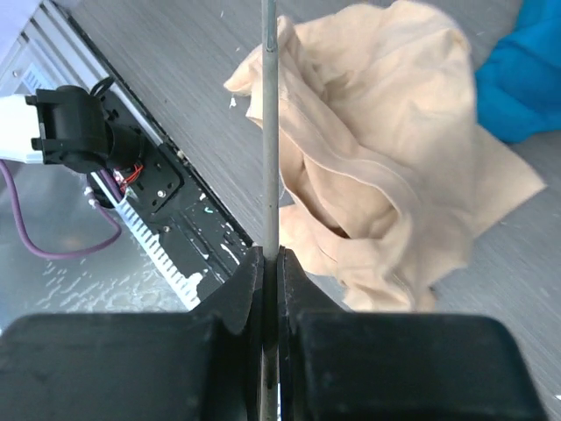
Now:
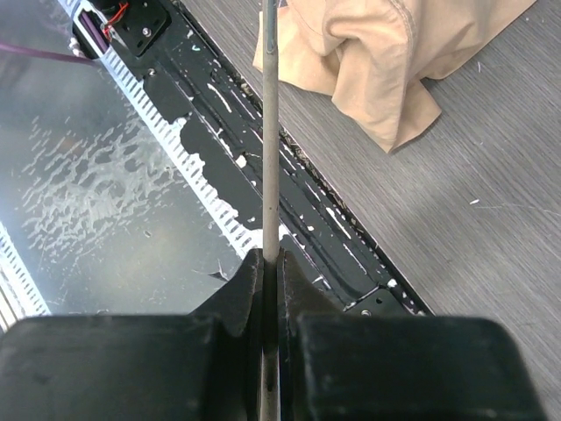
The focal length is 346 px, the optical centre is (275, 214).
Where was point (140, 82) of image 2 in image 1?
[155, 236]
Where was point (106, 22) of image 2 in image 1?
[122, 179]
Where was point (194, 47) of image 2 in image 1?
[206, 209]
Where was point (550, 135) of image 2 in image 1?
[530, 322]
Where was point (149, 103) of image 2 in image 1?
[164, 255]
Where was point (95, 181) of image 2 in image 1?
hidden
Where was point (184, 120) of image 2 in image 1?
[200, 276]
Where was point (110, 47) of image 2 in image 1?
[125, 199]
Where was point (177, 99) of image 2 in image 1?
[192, 255]
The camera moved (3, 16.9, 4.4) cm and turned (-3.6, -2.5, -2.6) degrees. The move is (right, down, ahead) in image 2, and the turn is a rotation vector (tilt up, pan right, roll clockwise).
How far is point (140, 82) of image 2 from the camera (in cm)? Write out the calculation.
Match in image 1: (155, 236)
Lens distortion: small
Corrected for the turn = (155, 236) rotated by (3.6, 2.5, 2.6) degrees = (171, 209)
Shift in y = 209 − 82 = 127 px
Pixels from centre = 209 − 214 = -5 px
Depth = (focal length × move down − pixels from centre × move ahead) / shift = (346 × 16.9 − (-5) × 4.4) / 127 = (5847.4 − (-22)) / 127 = 5869.4 / 127 = 46.2 cm
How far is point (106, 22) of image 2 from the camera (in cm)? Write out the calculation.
Match in image 1: (122, 179)
Lens distortion: small
Corrected for the turn = (122, 179) rotated by (3.6, 2.5, 2.6) degrees = (141, 151)
Shift in y = 151 − 22 = 129 px
Pixels from centre = 151 − 214 = -63 px
Depth = (focal length × move down − pixels from centre × move ahead) / shift = (346 × 16.9 − (-63) × 4.4) / 129 = (5847.4 − (-277.2)) / 129 = 6124.6 / 129 = 47.5 cm
